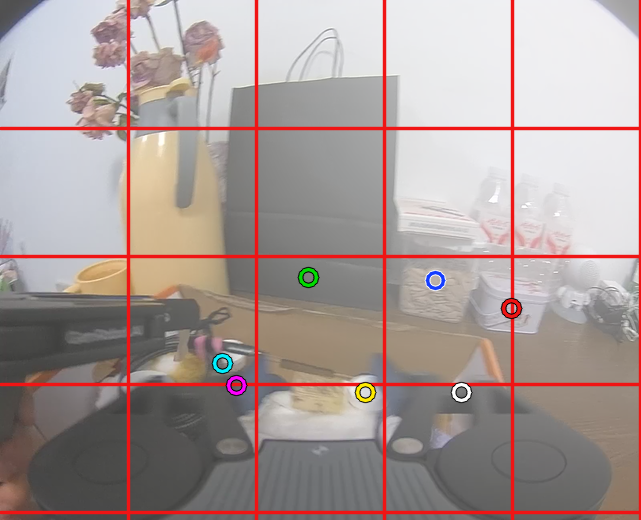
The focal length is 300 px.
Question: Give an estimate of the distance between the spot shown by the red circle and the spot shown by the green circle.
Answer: 300 millimeters

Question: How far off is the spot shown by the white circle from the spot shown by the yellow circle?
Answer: 107 millimeters

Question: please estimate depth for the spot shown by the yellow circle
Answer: 179 millimeters

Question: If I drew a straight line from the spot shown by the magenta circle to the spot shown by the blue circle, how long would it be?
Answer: 344 millimeters

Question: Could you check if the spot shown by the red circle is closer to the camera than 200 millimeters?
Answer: No

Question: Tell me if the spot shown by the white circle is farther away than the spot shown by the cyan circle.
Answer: No

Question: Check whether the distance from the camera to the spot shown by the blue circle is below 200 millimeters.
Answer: No

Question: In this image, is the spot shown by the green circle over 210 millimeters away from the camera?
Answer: Yes

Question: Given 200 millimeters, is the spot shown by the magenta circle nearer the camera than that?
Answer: Yes

